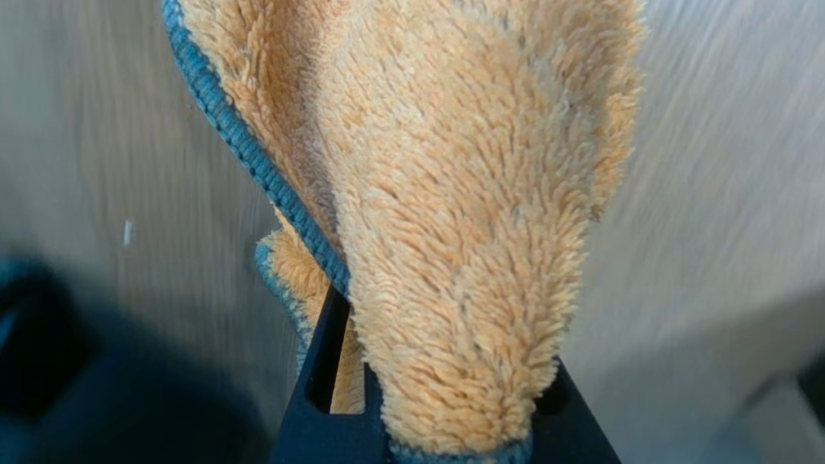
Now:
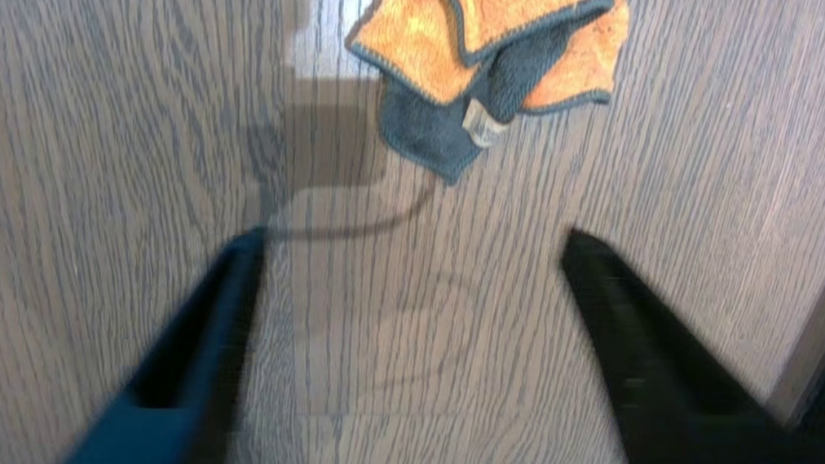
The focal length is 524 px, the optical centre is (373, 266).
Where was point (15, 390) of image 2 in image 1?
[153, 122]
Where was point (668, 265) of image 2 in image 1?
[821, 100]
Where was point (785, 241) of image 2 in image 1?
out of view
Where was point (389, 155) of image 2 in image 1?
out of view
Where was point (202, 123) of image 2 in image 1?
out of view
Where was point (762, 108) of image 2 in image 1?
out of view
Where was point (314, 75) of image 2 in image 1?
out of view
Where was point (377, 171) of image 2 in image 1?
out of view
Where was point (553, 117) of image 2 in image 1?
out of view
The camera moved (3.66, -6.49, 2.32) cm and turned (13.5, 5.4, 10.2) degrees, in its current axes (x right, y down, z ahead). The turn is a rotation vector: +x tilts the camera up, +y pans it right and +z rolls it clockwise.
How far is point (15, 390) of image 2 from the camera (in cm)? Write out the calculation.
In image 1: (153, 122)
Lens distortion: small
Without the rotation = (153, 122) rotated by (-13.5, -5.4, -10.2) degrees = (88, 291)
Parallax in y = 291 − 390 = -99 px
Pixels from centre = 291 − 266 = 25 px
Depth = (focal length × move down − pixels from centre × move ahead) / parallax = (524 × (-6.49) − 25 × 2.32) / (-99) = (-3400.76 − 58) / (-99) = -3458.76 / (-99) = 34.9 cm
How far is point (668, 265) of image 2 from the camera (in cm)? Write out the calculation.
In image 1: (821, 100)
Lens distortion: too large to triangulate
Estimated depth ≈ 33.1 cm
